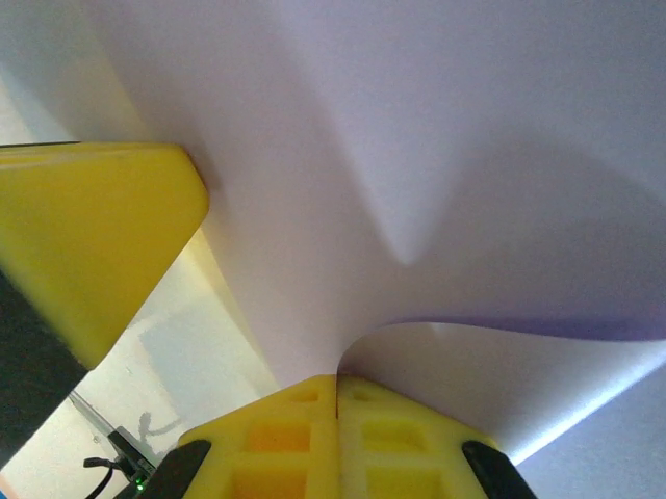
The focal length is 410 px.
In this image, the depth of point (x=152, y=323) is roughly 0.172 meters.
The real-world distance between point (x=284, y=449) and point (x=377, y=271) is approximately 0.036 meters.
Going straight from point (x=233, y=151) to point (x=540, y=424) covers 0.073 meters.
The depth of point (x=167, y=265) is 0.077 meters.
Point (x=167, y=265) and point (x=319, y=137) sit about 0.038 meters from each other.
